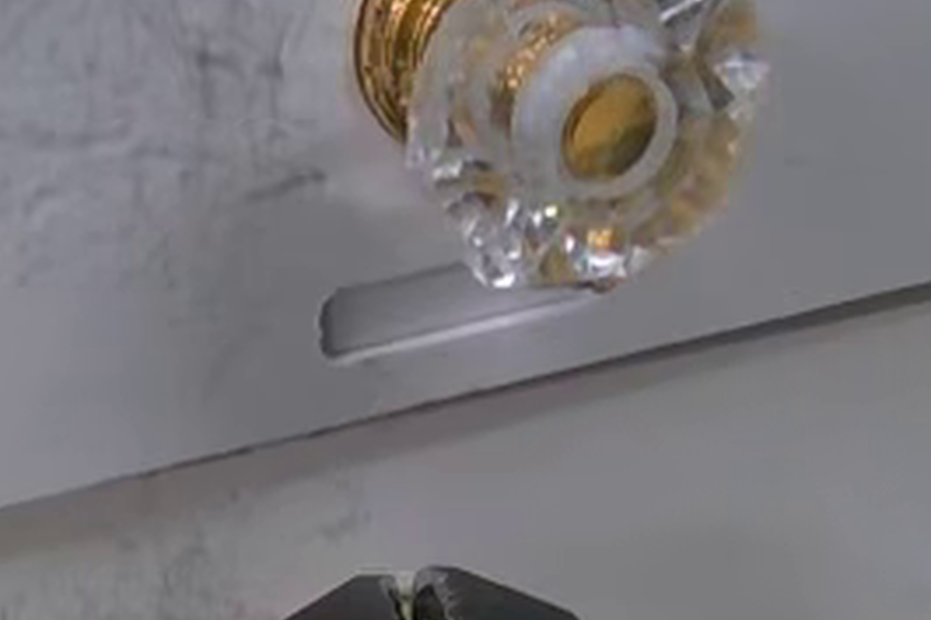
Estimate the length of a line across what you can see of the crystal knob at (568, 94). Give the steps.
Real size ≈ 2.1 cm
Edge pixels: (365, 94), (757, 94)
Size in pixels = 757 - 365 = 392 px
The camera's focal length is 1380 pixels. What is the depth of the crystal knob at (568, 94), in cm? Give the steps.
Depth = focal length · real size / size in pixels = 1380 · 2.1 / 392 = 7.4 cm
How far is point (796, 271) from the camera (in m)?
0.093
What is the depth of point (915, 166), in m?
0.092
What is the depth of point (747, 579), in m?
0.123
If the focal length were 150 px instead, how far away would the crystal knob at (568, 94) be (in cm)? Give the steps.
Depth = focal length · real size / size in pixels = 150 · 2.1 / 392 = 0.8 cm
